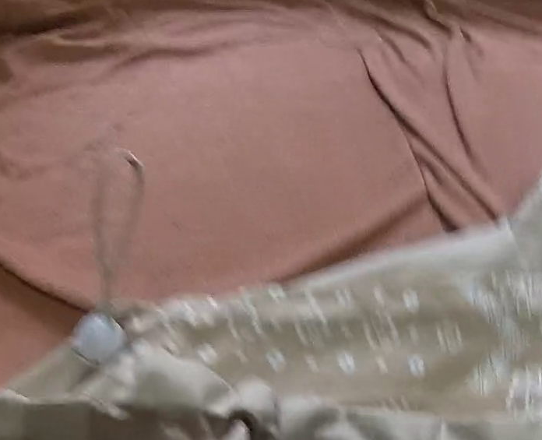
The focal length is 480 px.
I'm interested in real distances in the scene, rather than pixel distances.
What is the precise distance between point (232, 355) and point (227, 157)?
149 mm

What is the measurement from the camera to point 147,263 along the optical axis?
22.6cm

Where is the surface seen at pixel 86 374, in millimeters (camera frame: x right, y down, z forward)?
(-62, 48, 144)

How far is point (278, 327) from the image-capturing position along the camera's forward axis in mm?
171

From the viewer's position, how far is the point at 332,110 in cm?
31.8

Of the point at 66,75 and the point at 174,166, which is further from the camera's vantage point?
the point at 66,75

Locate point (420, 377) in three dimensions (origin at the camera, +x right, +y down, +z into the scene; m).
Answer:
(0.052, 0.053, 0.154)

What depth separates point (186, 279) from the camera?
0.711 ft

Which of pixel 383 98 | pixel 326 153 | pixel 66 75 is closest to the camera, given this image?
pixel 326 153

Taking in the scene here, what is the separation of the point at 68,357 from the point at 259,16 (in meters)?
0.401

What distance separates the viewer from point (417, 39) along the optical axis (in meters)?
0.405

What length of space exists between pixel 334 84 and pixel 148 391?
271 mm

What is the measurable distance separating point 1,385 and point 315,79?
0.948 ft

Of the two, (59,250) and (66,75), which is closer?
(59,250)

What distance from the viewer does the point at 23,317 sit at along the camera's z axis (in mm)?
205

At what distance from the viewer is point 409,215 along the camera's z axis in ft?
0.791

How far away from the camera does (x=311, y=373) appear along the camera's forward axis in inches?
6.29

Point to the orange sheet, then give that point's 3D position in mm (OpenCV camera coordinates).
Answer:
(230,124), at (-27, -64, 312)
